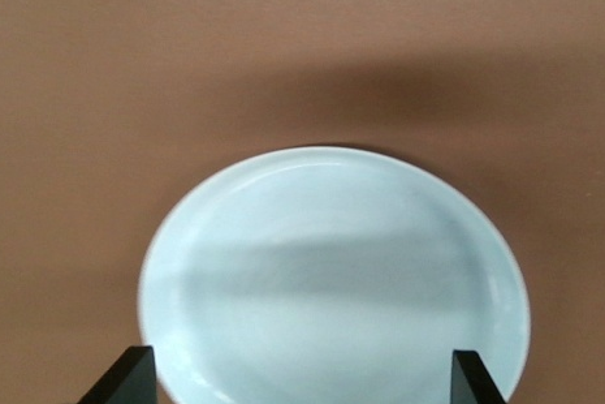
### How much does the wrist need to advance for the fingertips to be even with the pale blue plate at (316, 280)?
8.6 cm

